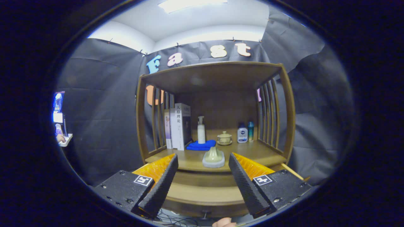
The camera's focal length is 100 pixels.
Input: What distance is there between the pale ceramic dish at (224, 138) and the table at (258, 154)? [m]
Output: 0.218
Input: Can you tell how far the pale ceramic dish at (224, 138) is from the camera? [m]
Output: 0.522
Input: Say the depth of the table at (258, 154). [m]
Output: 0.345
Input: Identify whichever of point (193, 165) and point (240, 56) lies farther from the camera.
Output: point (240, 56)
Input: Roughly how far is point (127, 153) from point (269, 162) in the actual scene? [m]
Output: 1.241
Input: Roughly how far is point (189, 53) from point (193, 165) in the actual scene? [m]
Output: 1.266
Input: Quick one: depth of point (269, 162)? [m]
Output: 0.258
